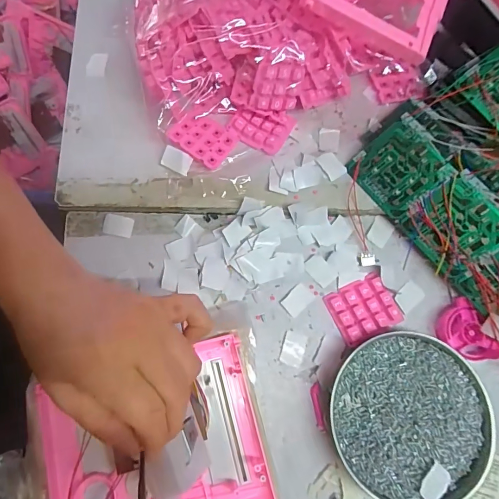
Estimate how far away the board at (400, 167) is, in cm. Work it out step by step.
Edges: (367, 194), (431, 137)
Physical size ≈ 8.2 cm
Apparent size = √((431 - 367)² + (194 - 137)²) = 86 px
Focal length ≈ 370 px
Distance from the camera = focal length · physical size / apparent size = 370 · 8.2 / 86 = 35.3 cm
